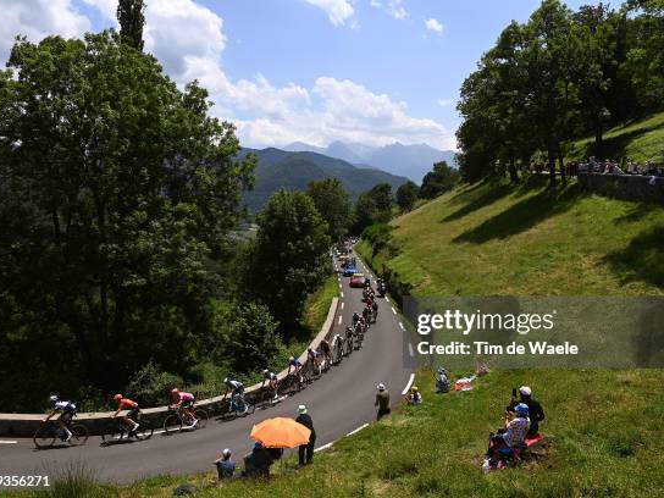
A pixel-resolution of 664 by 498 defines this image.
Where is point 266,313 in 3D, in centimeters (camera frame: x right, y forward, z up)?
(-381, 3062, -374)

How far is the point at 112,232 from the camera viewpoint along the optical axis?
2308 cm

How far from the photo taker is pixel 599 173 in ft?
120

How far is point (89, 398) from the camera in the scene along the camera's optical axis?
21.3m

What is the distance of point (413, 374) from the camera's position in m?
26.6

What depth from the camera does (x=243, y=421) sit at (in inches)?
786

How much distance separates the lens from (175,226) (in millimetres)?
23832

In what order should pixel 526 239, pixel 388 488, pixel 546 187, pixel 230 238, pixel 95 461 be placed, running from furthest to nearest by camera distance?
pixel 546 187 > pixel 526 239 > pixel 230 238 > pixel 95 461 > pixel 388 488

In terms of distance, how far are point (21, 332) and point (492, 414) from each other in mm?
21342

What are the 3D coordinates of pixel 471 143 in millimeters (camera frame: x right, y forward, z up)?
(18488, 69186, 13956)

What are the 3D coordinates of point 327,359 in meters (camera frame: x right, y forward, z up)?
(-0.23, 28.81, -6.08)

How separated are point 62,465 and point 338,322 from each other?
1078 inches

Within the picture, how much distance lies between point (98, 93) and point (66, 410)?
1425 cm

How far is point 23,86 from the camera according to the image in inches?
879

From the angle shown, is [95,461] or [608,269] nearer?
[95,461]

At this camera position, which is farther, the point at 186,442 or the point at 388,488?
the point at 186,442

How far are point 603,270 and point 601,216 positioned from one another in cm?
853

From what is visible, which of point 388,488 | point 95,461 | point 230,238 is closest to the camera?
point 388,488

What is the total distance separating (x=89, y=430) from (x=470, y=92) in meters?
50.0

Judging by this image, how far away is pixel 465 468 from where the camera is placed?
11.1 metres

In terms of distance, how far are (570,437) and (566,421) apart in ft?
3.43

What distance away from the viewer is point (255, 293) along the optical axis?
43.5 meters

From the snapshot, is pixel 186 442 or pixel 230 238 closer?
pixel 186 442
